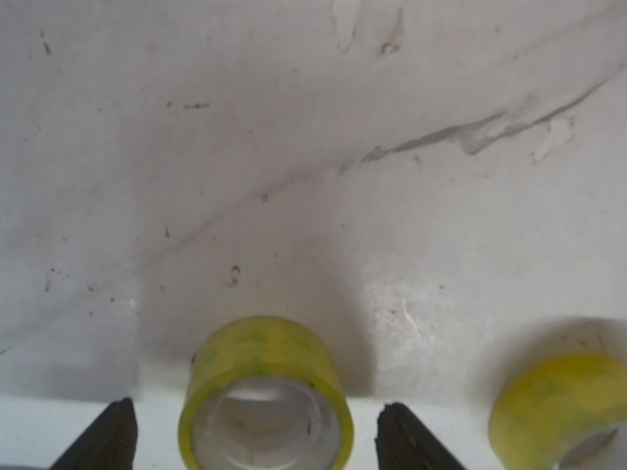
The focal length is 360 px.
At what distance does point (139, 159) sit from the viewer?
0.255 ft

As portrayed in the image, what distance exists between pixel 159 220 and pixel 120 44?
0.037 metres

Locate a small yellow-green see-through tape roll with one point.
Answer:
(261, 349)

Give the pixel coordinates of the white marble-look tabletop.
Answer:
(145, 127)

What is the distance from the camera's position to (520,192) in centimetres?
9.6

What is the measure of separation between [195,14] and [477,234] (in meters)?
0.082

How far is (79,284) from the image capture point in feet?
0.279

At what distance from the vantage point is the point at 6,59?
0.219 feet

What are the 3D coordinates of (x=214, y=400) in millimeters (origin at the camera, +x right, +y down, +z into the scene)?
(-25, 37, 85)

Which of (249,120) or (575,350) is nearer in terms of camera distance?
(249,120)

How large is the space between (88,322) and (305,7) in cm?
9.0

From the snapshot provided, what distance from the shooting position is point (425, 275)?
0.326 ft

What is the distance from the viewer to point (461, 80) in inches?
3.32

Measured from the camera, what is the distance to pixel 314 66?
7.8 centimetres

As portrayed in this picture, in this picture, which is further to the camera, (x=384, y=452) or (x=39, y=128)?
(x=384, y=452)

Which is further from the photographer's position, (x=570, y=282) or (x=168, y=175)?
(x=570, y=282)

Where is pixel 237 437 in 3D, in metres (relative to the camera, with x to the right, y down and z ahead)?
(-0.022, 0.054, 0.102)

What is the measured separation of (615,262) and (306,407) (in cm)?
8.9

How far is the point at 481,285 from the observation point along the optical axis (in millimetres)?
103
